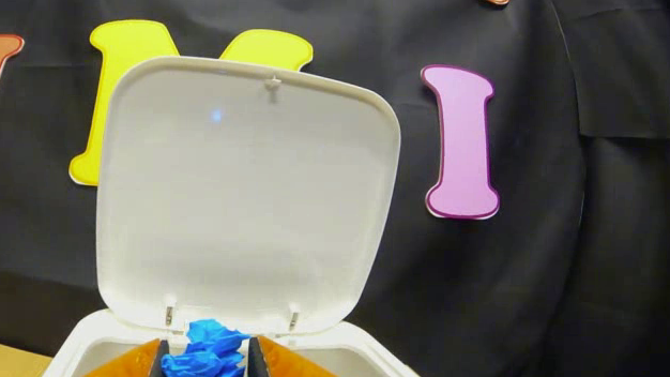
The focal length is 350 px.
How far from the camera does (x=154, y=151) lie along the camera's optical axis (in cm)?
17.9

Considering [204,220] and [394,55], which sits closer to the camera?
[204,220]

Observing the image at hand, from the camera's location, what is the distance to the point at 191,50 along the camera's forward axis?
44.2 cm

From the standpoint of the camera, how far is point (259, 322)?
0.223 meters

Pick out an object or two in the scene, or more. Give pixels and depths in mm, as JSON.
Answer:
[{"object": "paper", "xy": [204, 368], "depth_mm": 119}]

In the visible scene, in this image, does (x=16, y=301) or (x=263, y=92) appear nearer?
(x=263, y=92)

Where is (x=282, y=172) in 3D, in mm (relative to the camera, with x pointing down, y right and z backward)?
(-11, -33, -213)

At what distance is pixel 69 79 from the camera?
37.0cm

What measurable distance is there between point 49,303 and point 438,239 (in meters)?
0.620

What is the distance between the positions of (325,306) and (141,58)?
0.449 m

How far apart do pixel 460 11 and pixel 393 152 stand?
0.564 m

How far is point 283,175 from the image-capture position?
0.214 meters

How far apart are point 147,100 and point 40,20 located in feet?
1.539

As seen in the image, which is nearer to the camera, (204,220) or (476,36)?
(204,220)

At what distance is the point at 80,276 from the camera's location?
367 mm

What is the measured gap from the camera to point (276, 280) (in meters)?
0.223

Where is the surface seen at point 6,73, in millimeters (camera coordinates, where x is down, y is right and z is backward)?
(-223, -483, -318)

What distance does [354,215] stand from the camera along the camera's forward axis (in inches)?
9.34
